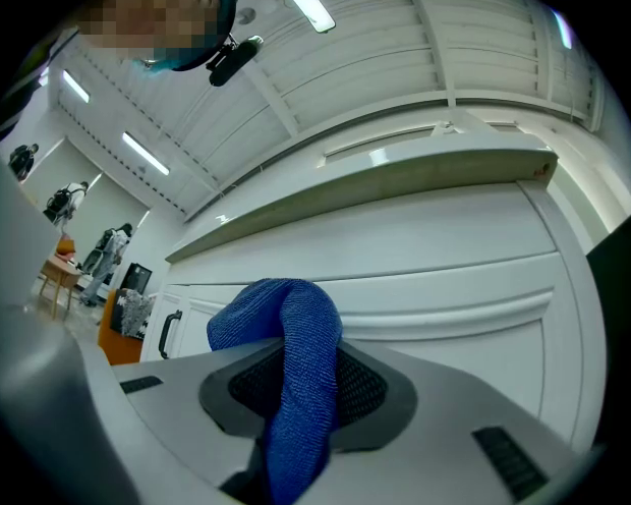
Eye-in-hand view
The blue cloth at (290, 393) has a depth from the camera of 2.7 in.
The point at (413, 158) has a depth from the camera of 4.9 in.
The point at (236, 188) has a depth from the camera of 96.7 in.
